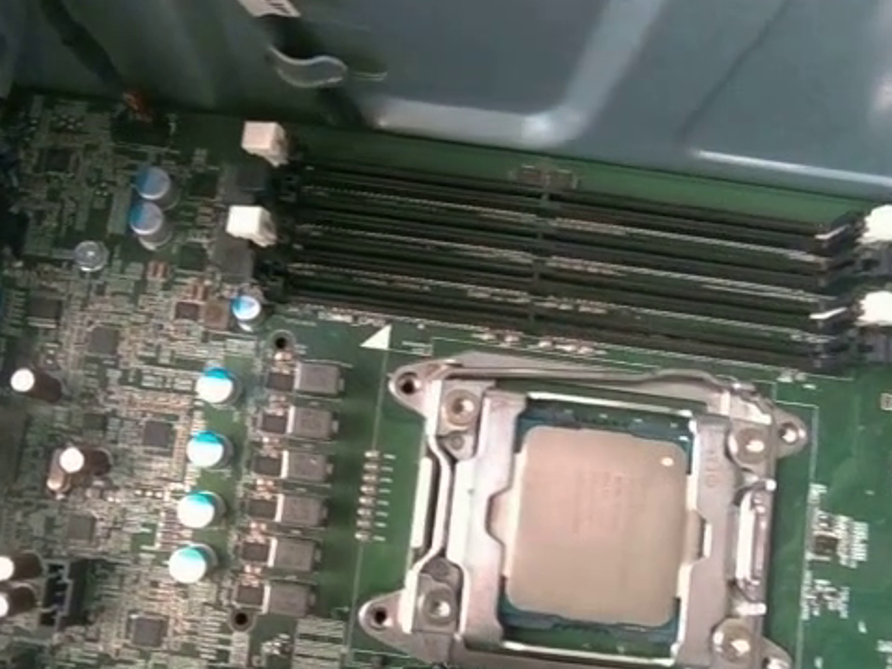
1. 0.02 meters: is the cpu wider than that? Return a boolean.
True
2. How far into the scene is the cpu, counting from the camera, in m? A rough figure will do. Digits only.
0.17
